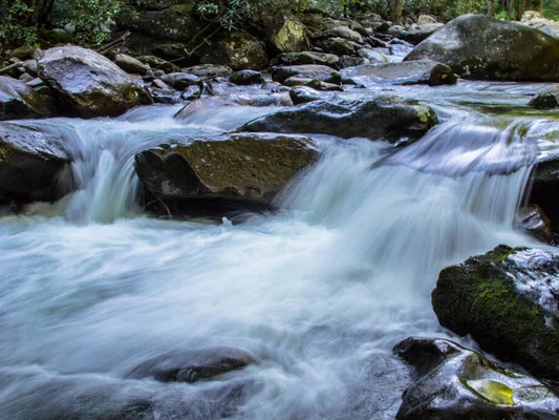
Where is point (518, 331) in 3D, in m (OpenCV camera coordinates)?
(1.27, 0.65, 2.46)

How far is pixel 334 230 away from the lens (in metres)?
4.56

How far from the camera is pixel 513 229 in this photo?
3843 mm

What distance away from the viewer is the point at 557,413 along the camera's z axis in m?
1.83

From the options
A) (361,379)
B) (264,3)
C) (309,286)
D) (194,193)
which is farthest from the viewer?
(264,3)

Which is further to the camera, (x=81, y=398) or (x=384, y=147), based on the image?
(x=384, y=147)

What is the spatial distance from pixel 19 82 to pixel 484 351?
7.29m

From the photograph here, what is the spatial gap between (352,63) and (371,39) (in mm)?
3937

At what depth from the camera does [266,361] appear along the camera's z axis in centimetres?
277

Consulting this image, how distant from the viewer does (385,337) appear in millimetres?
2984

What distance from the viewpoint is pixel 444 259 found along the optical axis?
3.66m

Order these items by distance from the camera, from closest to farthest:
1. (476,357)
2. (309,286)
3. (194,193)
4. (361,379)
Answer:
1. (476,357)
2. (361,379)
3. (309,286)
4. (194,193)

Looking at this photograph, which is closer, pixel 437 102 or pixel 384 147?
pixel 384 147

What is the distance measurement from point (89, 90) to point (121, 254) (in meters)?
3.61

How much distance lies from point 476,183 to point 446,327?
6.11ft

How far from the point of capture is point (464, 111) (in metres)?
6.16

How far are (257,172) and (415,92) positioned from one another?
468 centimetres

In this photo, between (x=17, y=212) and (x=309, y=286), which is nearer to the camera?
(x=309, y=286)

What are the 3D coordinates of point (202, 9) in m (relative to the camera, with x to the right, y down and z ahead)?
(-1.82, -4.75, 11.20)

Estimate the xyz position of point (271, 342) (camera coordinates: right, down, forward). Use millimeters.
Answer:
(-52, 832, 2944)

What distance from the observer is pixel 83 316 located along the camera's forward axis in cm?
333

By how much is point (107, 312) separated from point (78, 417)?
1.11 metres

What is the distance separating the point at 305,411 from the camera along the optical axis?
94.1 inches
